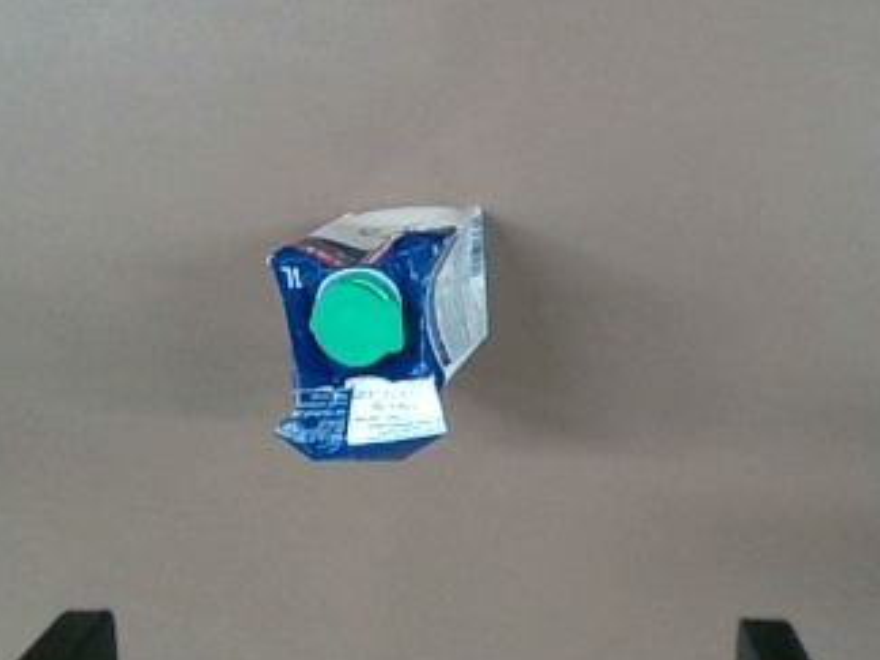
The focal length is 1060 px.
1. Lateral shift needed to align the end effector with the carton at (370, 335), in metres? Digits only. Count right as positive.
-0.034
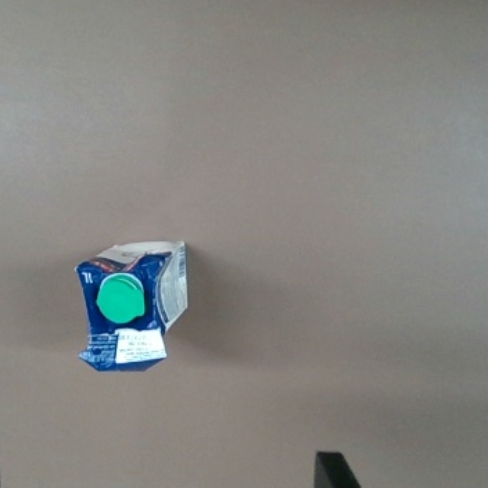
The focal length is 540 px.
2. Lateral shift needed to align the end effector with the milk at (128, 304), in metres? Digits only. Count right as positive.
-0.034
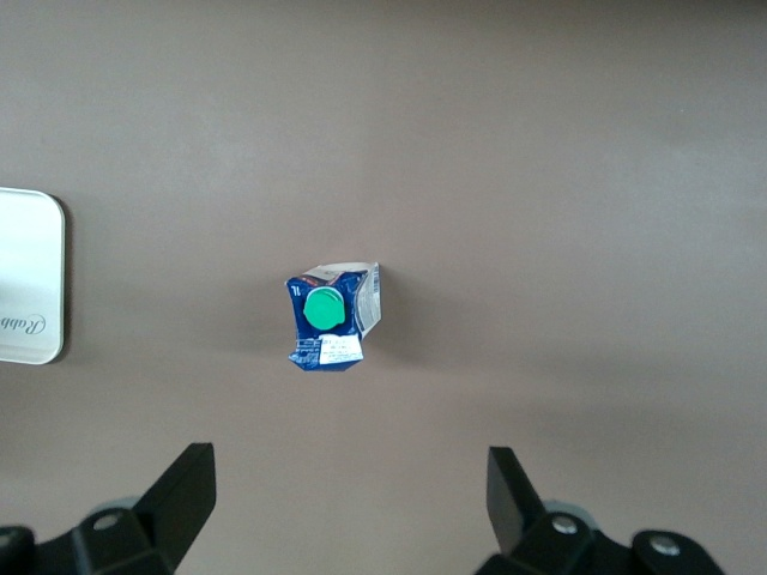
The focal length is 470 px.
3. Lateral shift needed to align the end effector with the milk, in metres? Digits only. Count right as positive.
-0.032
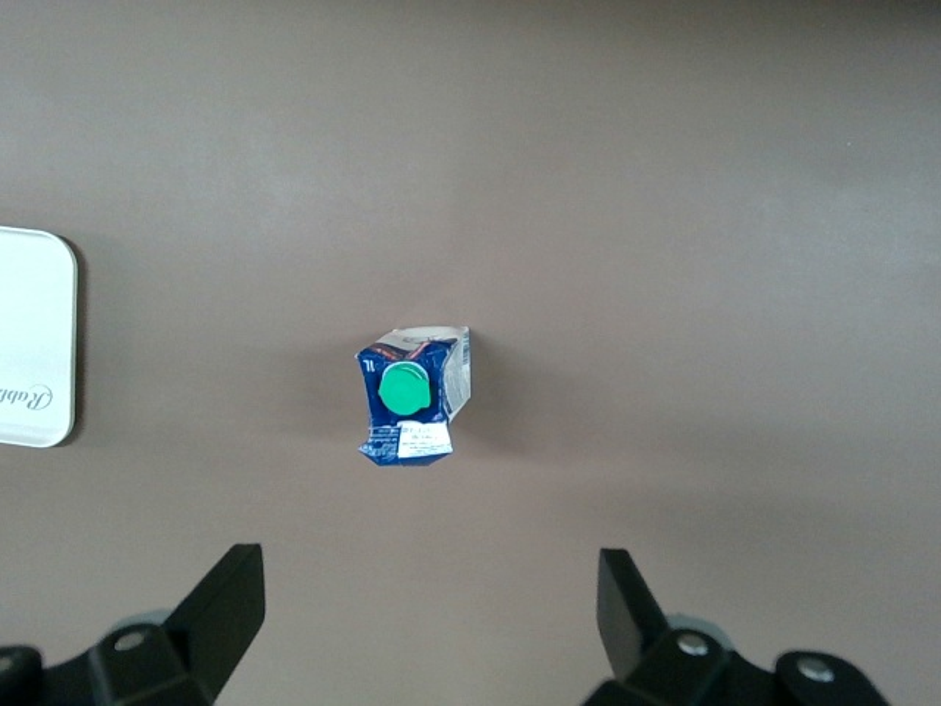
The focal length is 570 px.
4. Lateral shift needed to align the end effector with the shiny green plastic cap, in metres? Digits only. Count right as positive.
-0.031
